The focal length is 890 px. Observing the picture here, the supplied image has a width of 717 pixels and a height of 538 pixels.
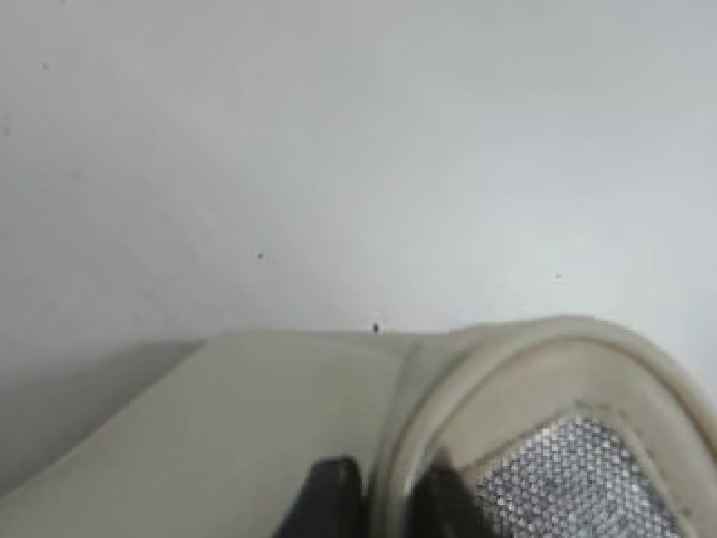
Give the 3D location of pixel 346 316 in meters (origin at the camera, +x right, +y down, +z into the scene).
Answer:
(-0.004, 0.015, 0.283)

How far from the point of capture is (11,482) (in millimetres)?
230

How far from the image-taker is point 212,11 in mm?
270

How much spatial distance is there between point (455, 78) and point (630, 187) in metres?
0.09

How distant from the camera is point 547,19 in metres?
0.34

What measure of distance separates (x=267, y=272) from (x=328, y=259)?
22 millimetres

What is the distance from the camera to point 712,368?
1.202ft

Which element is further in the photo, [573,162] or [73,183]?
[573,162]

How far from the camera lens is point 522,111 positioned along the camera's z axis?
12.87 inches

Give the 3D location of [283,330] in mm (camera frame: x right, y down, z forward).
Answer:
(-23, 19, 268)

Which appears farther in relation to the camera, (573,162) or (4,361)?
(573,162)

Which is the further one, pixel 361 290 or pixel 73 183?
pixel 361 290

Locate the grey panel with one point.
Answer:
(596,509)

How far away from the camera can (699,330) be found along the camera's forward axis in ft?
1.20

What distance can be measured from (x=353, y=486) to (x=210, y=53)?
0.19m

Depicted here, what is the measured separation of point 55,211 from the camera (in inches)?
9.52

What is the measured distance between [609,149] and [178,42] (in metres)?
0.17

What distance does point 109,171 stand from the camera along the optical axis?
0.820 feet
